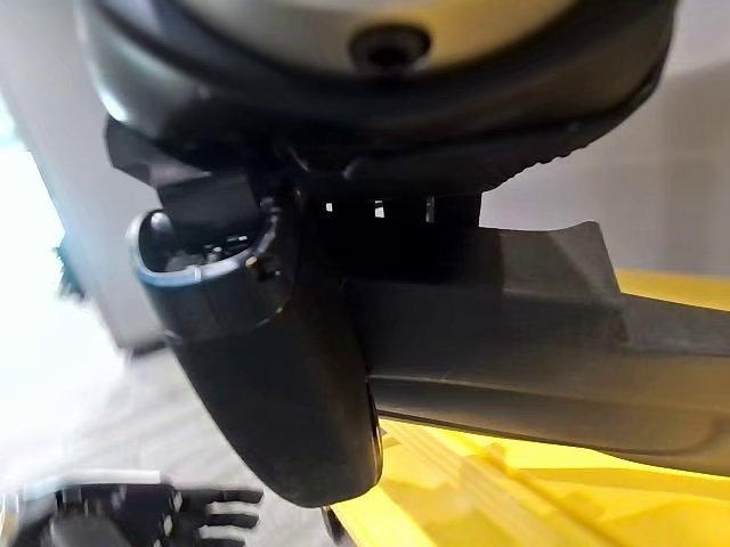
At what distance from the camera does pixel (392, 138) appear, in meters? 0.063
Say the depth of pixel (683, 348). Report lengths in meters. 0.094
Let me check the distance from pixel (574, 362) to pixel (683, 348). Report lengths in meters. 0.031
Tell me the distance from the camera to pixel (56, 501). Report lengths in meters. 0.256
Quick check: how far is pixel (509, 333) from pixel (392, 138), in meters? 0.057
From this vantage point, how far off is pixel (574, 362), in meters? 0.094
